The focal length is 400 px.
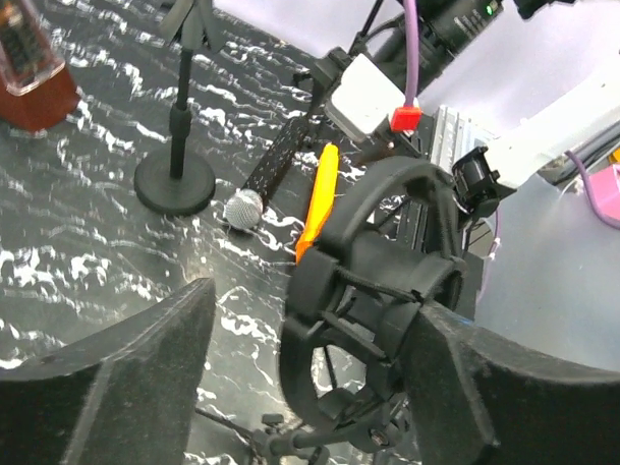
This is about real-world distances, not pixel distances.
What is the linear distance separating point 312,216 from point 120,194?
0.262 meters

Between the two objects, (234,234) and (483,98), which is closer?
(234,234)

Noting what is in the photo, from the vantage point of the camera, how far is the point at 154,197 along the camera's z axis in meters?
0.527

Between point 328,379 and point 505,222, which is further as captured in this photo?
point 505,222

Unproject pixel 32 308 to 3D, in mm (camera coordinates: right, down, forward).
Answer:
(-307, 84, 431)

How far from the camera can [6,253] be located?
449 mm

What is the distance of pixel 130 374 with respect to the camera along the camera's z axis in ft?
0.249

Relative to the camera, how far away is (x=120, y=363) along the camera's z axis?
0.072 metres

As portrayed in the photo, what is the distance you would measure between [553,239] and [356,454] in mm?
578

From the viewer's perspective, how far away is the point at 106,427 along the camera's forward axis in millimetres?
67

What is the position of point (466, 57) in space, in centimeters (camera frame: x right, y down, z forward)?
(29.9, -33.3, 76.3)

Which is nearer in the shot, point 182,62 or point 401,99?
point 401,99

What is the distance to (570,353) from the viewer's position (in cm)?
65.4

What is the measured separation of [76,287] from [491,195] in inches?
21.95

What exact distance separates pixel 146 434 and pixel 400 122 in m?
0.275

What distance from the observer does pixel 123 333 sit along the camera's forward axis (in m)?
0.091

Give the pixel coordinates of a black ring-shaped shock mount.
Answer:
(380,288)

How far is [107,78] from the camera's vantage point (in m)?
0.615
